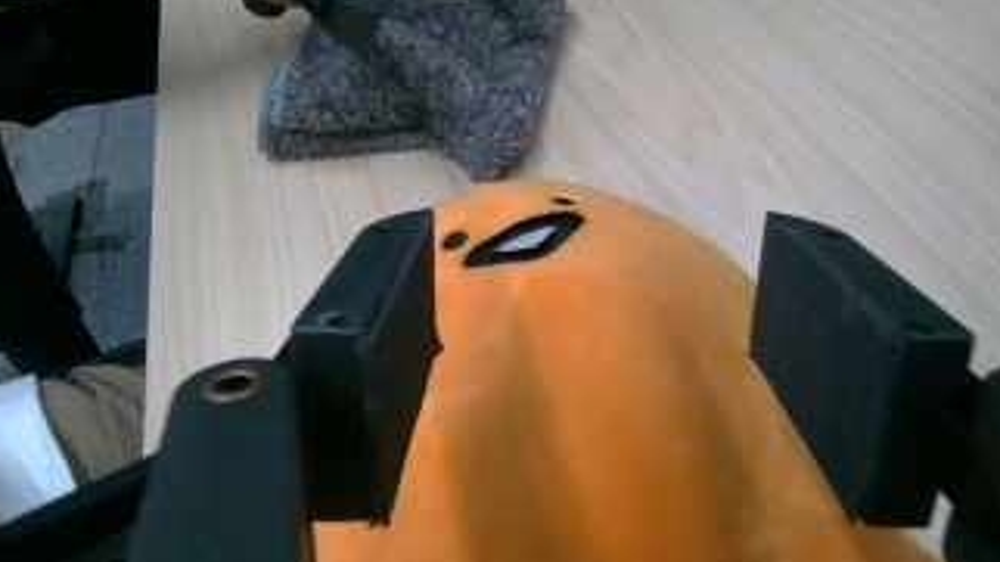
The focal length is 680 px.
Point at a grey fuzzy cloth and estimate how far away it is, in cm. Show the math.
Position in the image: (442, 94)
Opposite edges: (290, 50), (550, 75)
Size in pixels = √((550 - 290)² + (75 - 50)²) = 261 px
Real size ≈ 12.6 cm
Distance from the camera = focal length × real size / size in pixels = 680 × 12.6 / 261 = 32.8 cm
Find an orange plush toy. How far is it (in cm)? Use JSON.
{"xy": [610, 467], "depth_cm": 10.6}
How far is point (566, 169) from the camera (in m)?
0.302
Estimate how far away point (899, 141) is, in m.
0.285
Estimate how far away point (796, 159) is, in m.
0.286
